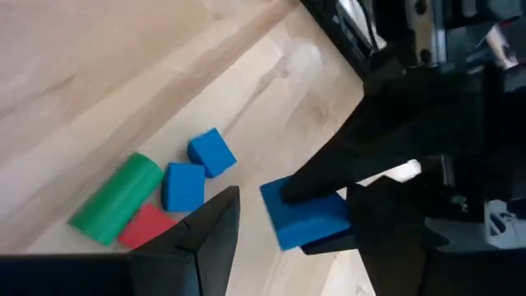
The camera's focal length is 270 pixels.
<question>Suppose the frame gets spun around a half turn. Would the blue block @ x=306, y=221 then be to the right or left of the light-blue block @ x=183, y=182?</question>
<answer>left</answer>
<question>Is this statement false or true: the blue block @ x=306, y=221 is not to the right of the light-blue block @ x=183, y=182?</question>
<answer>false</answer>
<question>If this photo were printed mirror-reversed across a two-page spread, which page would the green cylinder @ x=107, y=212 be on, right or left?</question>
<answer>right</answer>
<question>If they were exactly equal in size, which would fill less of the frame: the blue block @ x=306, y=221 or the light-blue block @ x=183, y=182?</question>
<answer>the light-blue block</answer>
